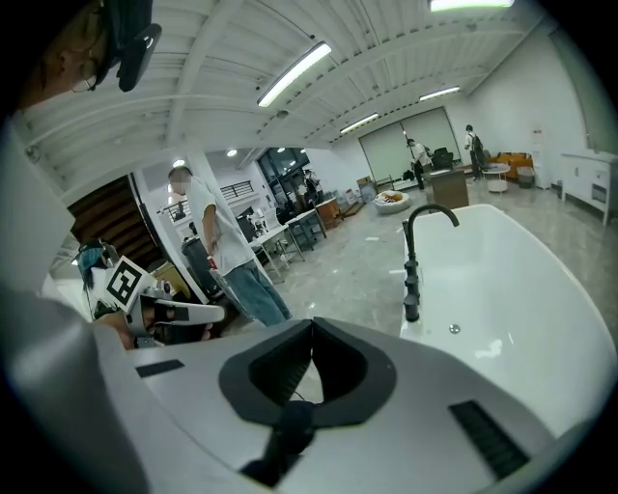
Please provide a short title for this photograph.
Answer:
Bathtub and People in a White Workspace
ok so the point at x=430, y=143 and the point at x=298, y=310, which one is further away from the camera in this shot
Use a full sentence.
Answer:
Measured from the camera, the farther of the point at x=430, y=143 and the point at x=298, y=310 is the point at x=430, y=143.
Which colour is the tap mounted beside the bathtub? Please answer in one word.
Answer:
Black
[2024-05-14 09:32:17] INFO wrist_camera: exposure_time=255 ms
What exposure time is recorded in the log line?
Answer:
The recorded exposure time is 255 ms.
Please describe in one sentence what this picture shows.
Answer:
A fisheye view from a gripper shows a spacious white room with a white bathtub and black faucet on the right, several people standing about, and tables and other furniture in the background.
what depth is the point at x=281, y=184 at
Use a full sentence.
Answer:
The z-distance from the camera to the point at x=281, y=184 is 5.7 m.
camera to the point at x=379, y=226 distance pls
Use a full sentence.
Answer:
Seen from the camera, the point at x=379, y=226 lies at a depth of 2.7 m.
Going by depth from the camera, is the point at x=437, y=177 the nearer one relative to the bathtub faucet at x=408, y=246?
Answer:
Nope.
